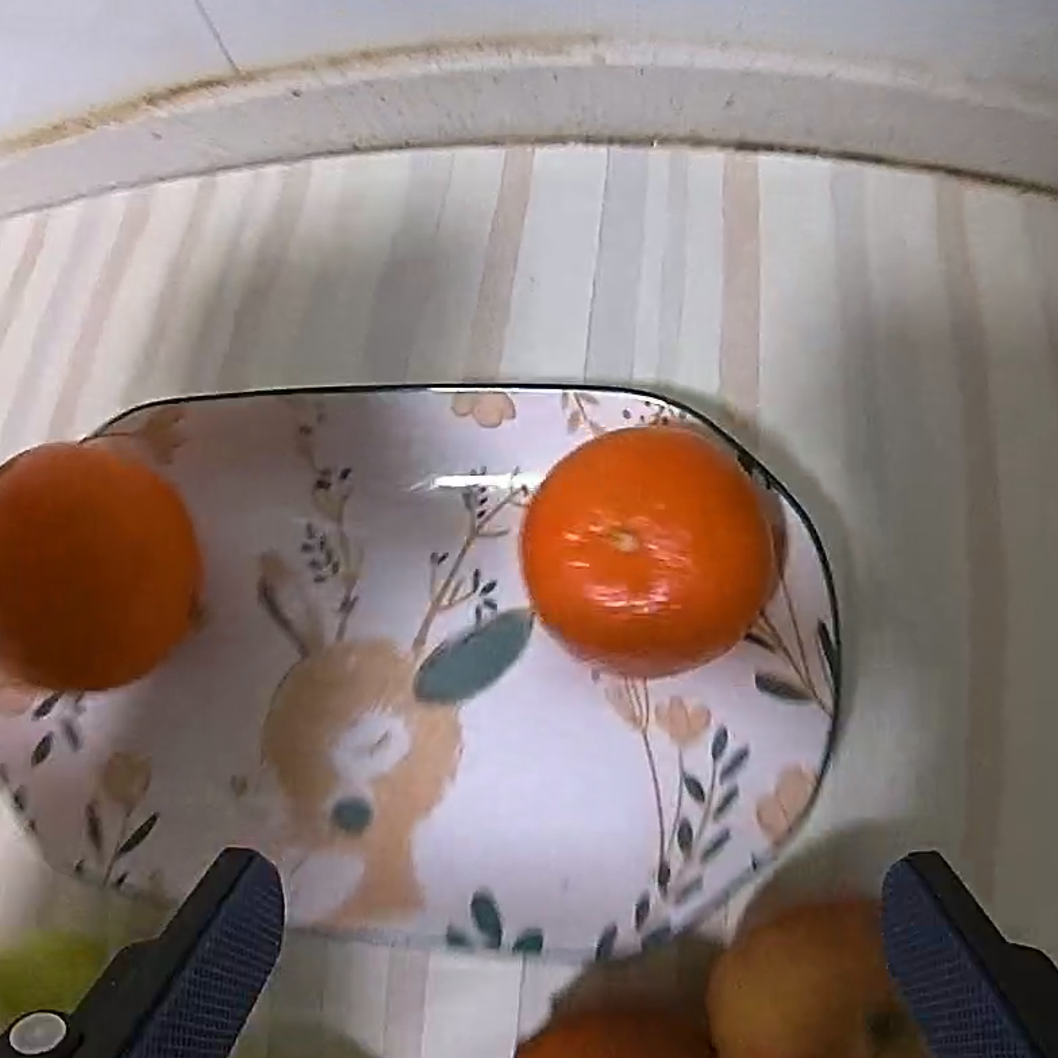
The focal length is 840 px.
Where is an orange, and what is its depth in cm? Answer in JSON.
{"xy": [647, 553], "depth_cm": 19.0}
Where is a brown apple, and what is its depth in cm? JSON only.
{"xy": [812, 1028], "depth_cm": 16.8}
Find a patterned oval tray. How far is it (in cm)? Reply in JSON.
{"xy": [362, 712], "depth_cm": 24.0}
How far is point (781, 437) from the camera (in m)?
0.254
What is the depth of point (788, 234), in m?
0.269
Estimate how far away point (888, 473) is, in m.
0.249
